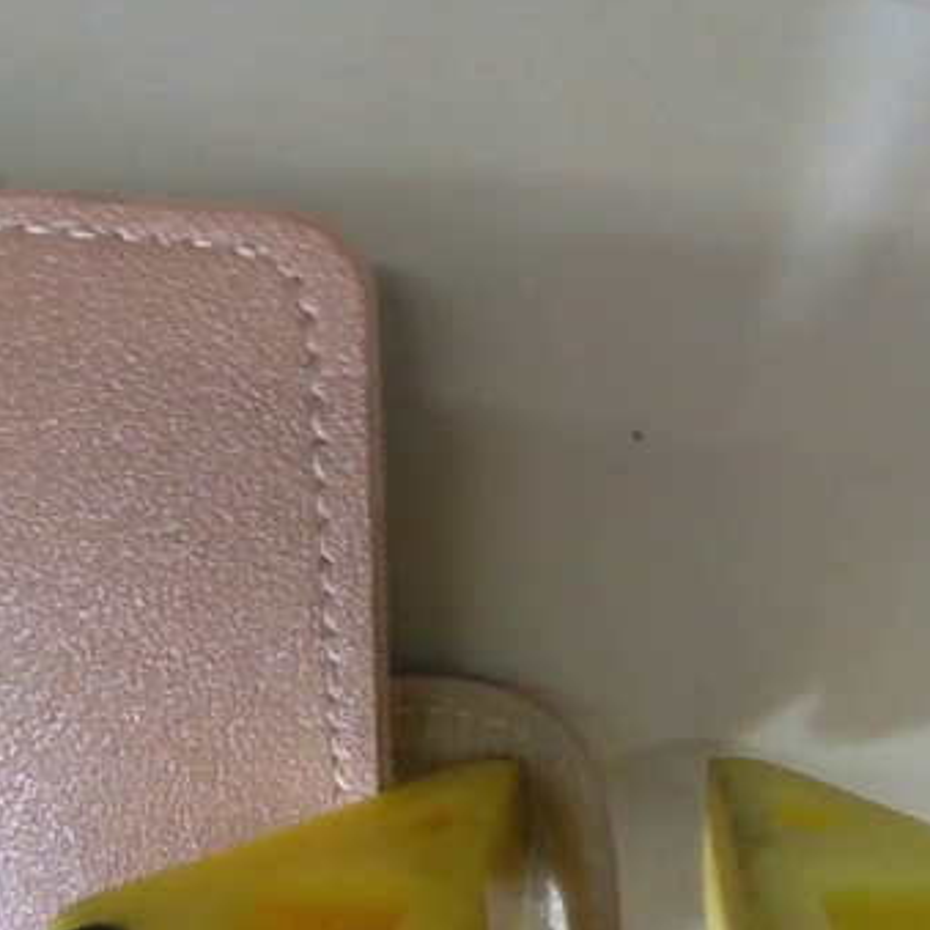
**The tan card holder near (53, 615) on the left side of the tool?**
yes

